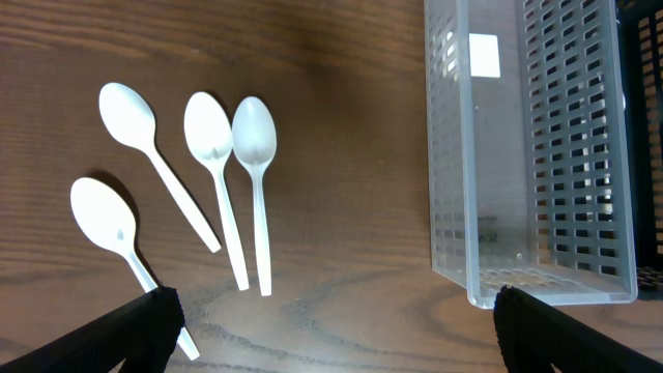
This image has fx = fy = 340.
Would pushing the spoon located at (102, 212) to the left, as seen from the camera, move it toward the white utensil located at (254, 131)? no
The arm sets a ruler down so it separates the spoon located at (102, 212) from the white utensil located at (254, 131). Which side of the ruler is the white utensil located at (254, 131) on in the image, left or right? right
